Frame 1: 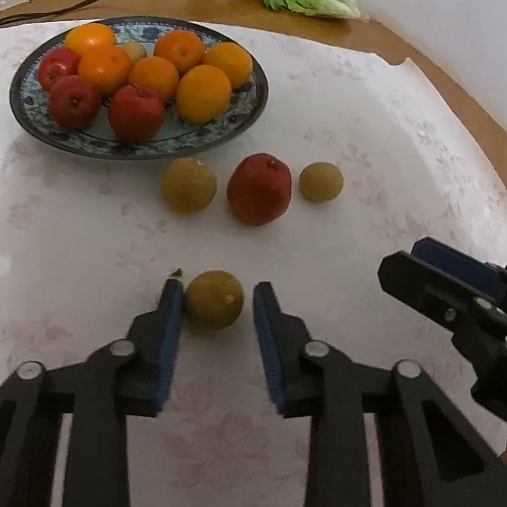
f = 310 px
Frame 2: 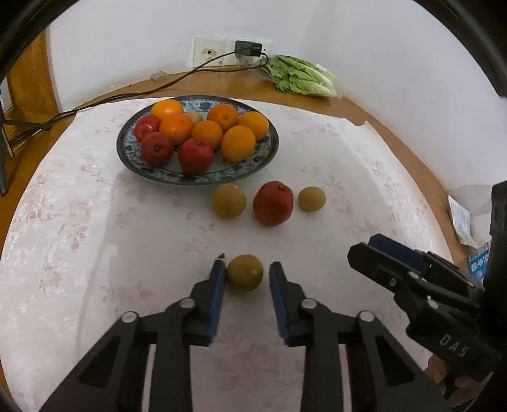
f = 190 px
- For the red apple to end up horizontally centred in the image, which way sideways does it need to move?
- Right
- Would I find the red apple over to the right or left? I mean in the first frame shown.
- Left
